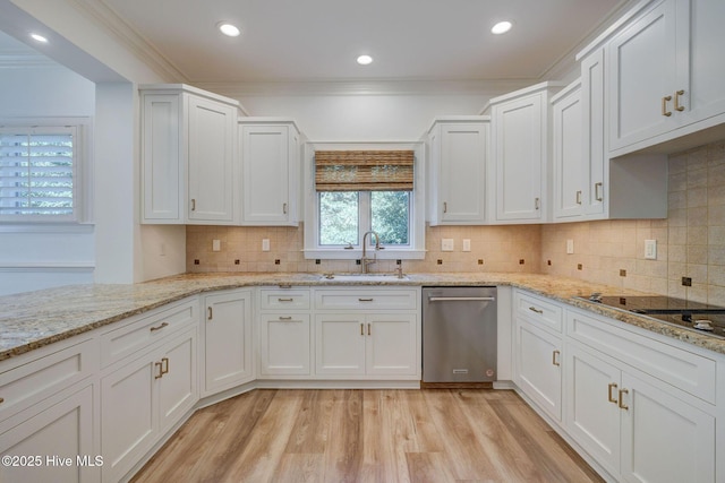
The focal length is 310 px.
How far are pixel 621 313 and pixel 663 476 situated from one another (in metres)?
0.65

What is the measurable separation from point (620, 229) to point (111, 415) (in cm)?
322

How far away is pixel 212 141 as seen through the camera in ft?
8.86

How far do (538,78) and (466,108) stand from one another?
74cm

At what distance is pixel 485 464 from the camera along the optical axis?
1.76 metres

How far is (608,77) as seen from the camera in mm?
1825

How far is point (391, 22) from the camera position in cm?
228

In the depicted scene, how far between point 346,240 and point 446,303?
1.22 m

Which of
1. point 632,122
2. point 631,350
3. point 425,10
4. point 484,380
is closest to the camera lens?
point 631,350

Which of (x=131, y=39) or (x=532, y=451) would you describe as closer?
(x=532, y=451)

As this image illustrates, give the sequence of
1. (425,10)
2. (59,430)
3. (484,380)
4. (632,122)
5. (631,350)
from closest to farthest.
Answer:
(59,430) < (631,350) < (632,122) < (425,10) < (484,380)

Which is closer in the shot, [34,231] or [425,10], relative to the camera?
[425,10]

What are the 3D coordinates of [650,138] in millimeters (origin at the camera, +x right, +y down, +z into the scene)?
(1445, -517, 1562)

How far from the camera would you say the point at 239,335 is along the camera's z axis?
98.5 inches

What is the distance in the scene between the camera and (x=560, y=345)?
196 centimetres

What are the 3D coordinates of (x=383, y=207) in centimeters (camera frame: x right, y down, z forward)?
(22, -36, 327)

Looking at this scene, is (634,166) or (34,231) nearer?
(634,166)

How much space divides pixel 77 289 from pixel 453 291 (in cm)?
274

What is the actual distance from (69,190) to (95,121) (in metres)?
0.82

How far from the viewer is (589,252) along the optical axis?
8.20 ft

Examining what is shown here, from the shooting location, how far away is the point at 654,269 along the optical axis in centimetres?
194

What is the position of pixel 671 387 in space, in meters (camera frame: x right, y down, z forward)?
(1.22, 0.58, 1.23)

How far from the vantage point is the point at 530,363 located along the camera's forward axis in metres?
2.32
